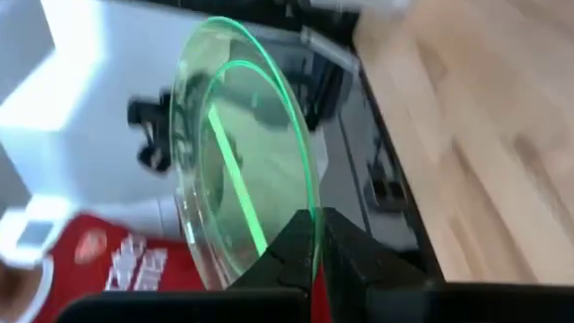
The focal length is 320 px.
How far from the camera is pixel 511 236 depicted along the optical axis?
0.866 ft

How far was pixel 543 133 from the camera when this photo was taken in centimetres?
24.9

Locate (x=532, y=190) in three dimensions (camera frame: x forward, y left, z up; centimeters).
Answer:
(25.1, -19.4, -2.3)

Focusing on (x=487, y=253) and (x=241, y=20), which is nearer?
(x=487, y=253)

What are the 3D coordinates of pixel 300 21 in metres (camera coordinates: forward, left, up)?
(0.678, -0.029, 0.294)

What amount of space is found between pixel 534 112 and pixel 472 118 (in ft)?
0.223

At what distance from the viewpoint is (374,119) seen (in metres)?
0.550

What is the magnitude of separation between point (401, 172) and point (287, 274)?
0.411 m

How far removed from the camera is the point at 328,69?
81.7cm

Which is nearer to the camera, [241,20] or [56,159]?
[241,20]

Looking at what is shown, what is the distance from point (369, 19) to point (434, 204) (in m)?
0.417

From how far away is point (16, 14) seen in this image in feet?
3.336

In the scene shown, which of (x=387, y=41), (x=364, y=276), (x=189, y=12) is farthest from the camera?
(x=189, y=12)

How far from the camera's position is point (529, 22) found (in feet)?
0.903

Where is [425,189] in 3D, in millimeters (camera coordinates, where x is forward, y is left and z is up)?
(384, -166, -34)

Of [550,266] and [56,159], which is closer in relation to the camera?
[550,266]

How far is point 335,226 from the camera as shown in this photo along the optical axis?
0.088m

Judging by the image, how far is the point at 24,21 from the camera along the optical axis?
1.044 metres

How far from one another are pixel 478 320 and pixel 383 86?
1.753 ft

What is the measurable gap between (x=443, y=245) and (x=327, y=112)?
53.7 cm

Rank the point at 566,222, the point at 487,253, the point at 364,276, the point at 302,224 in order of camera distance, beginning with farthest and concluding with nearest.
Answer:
the point at 487,253, the point at 566,222, the point at 302,224, the point at 364,276

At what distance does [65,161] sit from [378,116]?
3.180 ft

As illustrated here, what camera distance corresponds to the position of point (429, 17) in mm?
423
